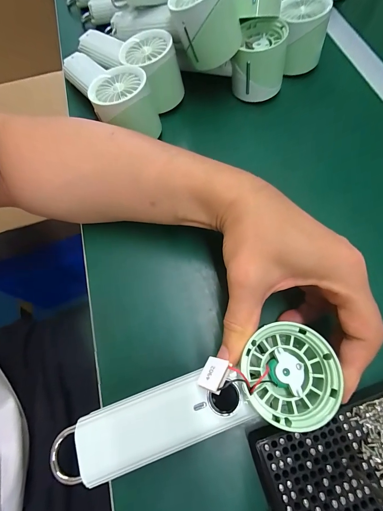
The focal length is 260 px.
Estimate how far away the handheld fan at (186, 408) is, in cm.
16.5
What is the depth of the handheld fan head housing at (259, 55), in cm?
31.0
